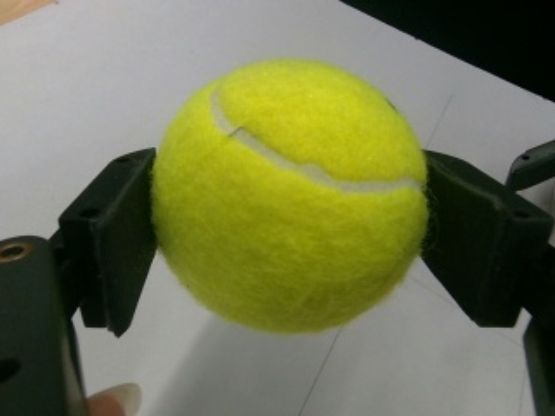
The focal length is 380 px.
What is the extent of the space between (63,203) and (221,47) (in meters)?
0.181

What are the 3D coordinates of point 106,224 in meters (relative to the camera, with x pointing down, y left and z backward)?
(0.003, 0.034, -0.072)

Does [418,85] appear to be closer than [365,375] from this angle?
No

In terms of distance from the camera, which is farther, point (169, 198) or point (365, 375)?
point (365, 375)

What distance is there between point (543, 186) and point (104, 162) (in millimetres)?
306

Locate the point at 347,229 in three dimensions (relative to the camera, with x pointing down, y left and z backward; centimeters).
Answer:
(0.4, -1.4, -7.6)

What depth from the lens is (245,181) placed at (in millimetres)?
76

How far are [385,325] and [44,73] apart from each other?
26.4 cm

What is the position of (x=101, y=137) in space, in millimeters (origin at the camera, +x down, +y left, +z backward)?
(-43, 107, -222)

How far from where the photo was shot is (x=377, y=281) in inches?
3.27

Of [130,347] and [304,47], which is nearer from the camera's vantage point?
[130,347]

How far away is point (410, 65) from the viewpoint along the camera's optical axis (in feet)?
1.120

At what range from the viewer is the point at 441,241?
9.7 cm

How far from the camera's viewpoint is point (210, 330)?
0.174m

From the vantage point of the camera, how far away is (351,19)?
1.189 feet

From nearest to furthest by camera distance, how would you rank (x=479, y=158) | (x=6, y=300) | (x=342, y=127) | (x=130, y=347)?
(x=6, y=300) → (x=342, y=127) → (x=130, y=347) → (x=479, y=158)

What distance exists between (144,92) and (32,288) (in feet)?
0.720

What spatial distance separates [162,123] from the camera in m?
0.241

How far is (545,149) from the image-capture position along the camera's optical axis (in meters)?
0.195

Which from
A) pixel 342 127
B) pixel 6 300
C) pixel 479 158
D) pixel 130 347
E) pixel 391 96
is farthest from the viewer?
pixel 391 96

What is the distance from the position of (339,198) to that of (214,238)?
0.090 feet

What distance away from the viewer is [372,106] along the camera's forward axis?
0.283 feet

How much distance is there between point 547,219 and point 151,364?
151 mm
